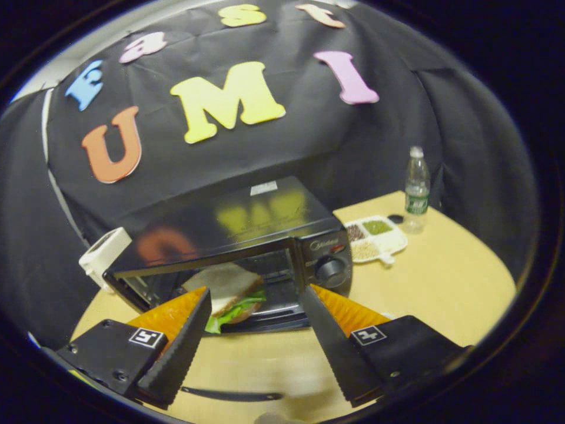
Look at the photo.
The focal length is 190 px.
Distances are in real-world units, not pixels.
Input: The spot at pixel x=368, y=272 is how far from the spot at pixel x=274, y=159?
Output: 0.467 meters
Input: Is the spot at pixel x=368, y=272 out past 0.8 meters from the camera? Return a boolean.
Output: False
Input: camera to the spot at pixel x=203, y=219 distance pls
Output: 0.296 meters
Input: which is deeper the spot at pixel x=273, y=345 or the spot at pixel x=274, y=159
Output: The spot at pixel x=274, y=159
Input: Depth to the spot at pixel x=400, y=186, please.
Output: 0.674 meters
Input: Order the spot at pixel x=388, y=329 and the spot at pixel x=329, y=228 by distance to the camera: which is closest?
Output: The spot at pixel x=388, y=329
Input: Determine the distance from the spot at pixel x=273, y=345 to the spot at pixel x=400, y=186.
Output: 0.757 meters
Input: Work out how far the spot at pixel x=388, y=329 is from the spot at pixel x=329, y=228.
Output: 0.135 meters
